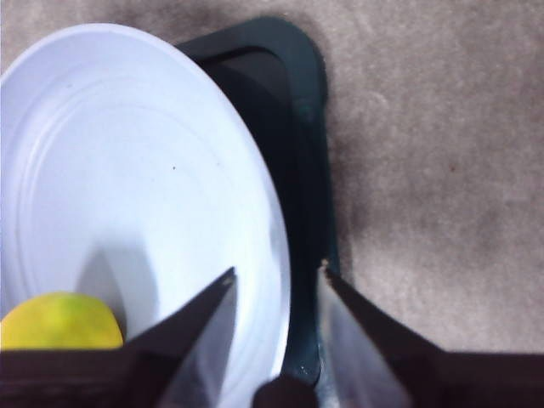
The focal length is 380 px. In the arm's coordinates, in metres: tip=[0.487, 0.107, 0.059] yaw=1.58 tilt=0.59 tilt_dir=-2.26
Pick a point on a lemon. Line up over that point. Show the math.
Lemon: at (57, 319)
Going straight down, the gripper lands at: (289, 291)
Gap right in the picture ≈ -0.092 m
Gap up in the picture ≈ -0.018 m
Picture right, in the arm's axes = (cos(yaw), sin(yaw)) = (cos(1.58), sin(1.58)) = (-0.009, 1.000)
Picture up, in the arm's axes = (-sin(yaw), cos(yaw)) = (-1.000, -0.009)
Move = gap right · picture right + gap up · picture up = -0.092 · (-0.009, 1.000) + (-0.018) · (-1.000, -0.009) = (0.019, -0.092) m
New position = tip + move = (0.487, 0.107) + (0.019, -0.092) = (0.506, 0.015) m
Length of the move = √(0.019² + (-0.092)²) = 0.094 m
Lined up before moving (within 0.02 m)? 0.094 ≥ 0.02, so no
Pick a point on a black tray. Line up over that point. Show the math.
Black tray: at (263, 61)
Going straight down, the gripper lands at: (289, 291)
Gap right in the picture ≈ -0.020 m
Gap up in the picture ≈ 0.085 m
Picture right, in the arm's axes = (cos(yaw), sin(yaw)) = (cos(1.58), sin(1.58)) = (-0.009, 1.000)
Picture up, in the arm's axes = (-sin(yaw), cos(yaw)) = (-1.000, -0.009)
Move = gap right · picture right + gap up · picture up = -0.020 · (-0.009, 1.000) + 0.085 · (-1.000, -0.009) = (-0.085, -0.021) m
New position = tip + move = (0.487, 0.107) + (-0.085, -0.021) = (0.402, 0.086) m
Length of the move = √((-0.085)² + (-0.021)²) = 0.088 m
Lined up before moving (within 0.02 m)? 0.088 ≥ 0.02, so no
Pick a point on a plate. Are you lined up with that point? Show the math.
Plate: at (138, 193)
Going straight down, the gripper lands at: (289, 291)
Gap right in the picture ≈ -0.086 m
Gap up in the picture ≈ 0.033 m
Picture right, in the arm's axes = (cos(yaw), sin(yaw)) = (cos(1.58), sin(1.58)) = (-0.009, 1.000)
Picture up, in the arm's axes = (-sin(yaw), cos(yaw)) = (-1.000, -0.009)
Move = gap right · picture right + gap up · picture up = -0.086 · (-0.009, 1.000) + 0.033 · (-1.000, -0.009) = (-0.032, -0.086) m
New position = tip + move = (0.487, 0.107) + (-0.032, -0.086) = (0.455, 0.021) m
Length of the move = √((-0.032)² + (-0.086)²) = 0.092 m
Lined up (within 0.02 m)? 0.092 ≥ 0.02, so no
